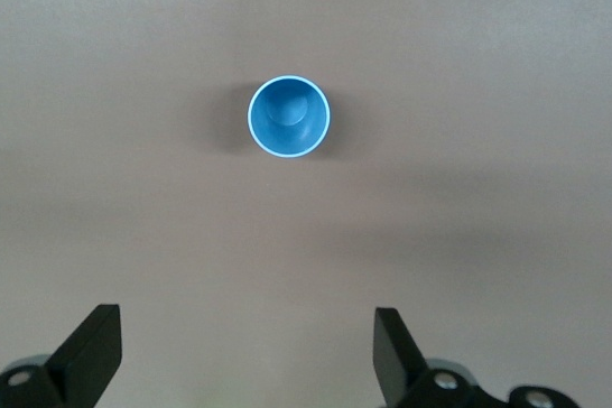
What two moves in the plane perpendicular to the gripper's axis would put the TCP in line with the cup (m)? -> About 0.025m to the right and 0.070m up.
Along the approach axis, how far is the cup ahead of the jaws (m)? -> That'd be 0.361m.
